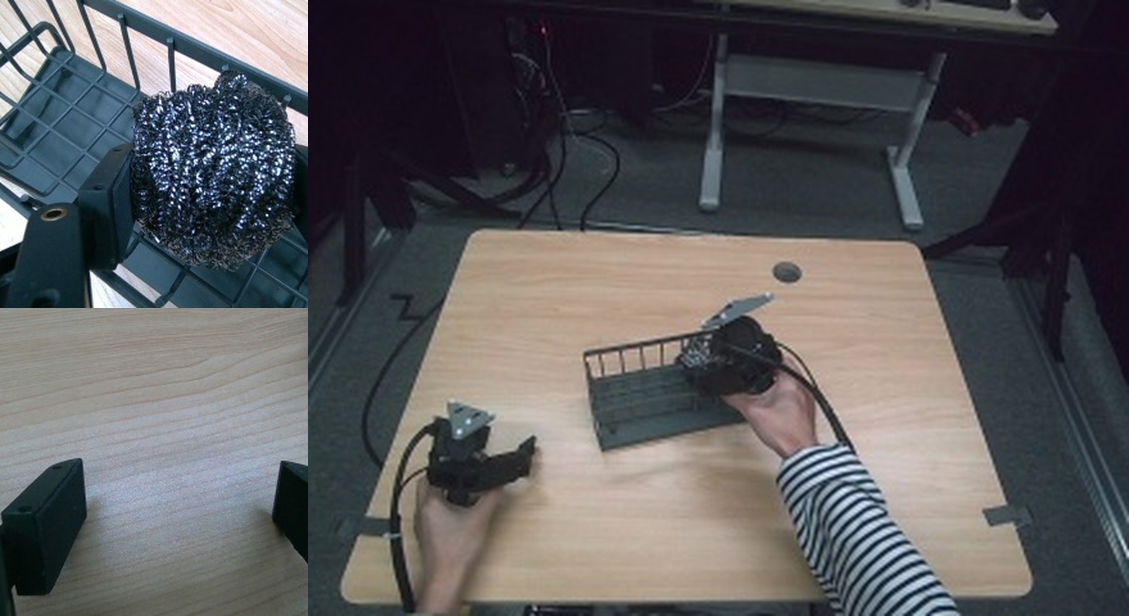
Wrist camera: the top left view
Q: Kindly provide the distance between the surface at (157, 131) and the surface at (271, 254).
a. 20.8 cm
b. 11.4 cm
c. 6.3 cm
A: b
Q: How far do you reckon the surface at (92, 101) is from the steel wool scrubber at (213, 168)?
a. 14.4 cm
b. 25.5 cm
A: a
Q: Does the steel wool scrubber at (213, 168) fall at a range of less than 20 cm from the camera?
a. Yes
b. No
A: a
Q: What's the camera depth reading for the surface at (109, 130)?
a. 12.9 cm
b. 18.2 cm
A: b
